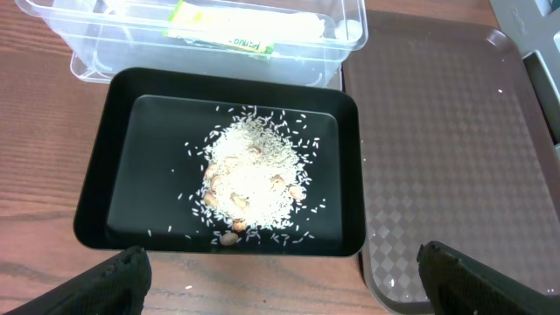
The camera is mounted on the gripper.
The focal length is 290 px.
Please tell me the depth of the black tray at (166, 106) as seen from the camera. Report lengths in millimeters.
About 333 millimeters.
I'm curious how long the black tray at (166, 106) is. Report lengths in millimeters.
Approximately 271 millimeters.
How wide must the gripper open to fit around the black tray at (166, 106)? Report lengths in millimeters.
About 188 millimeters.
